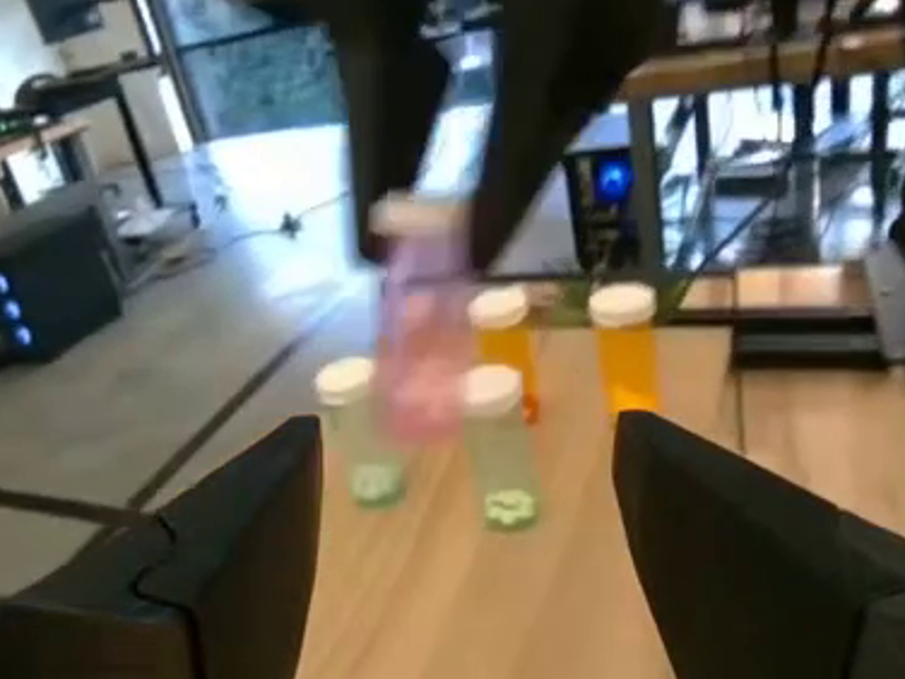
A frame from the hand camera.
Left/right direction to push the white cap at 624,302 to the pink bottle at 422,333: left.
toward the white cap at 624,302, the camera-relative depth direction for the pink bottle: farther
